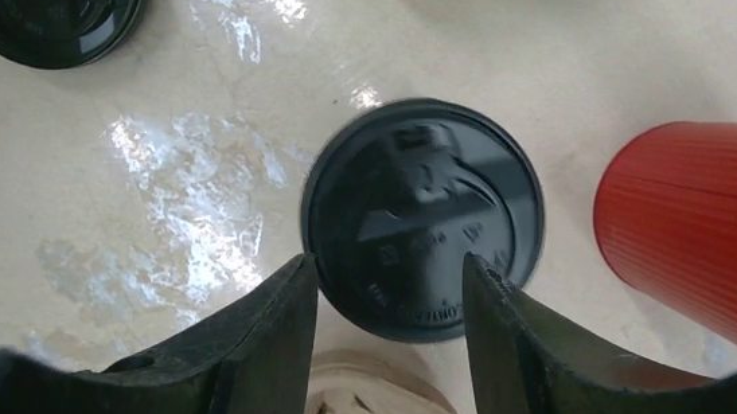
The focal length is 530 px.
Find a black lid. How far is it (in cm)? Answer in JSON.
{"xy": [424, 183], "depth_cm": 17.6}
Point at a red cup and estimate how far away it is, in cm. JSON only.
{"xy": [704, 217], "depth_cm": 21.4}
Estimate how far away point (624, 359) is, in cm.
7.5
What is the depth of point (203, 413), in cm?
6.1
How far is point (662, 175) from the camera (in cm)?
25.4
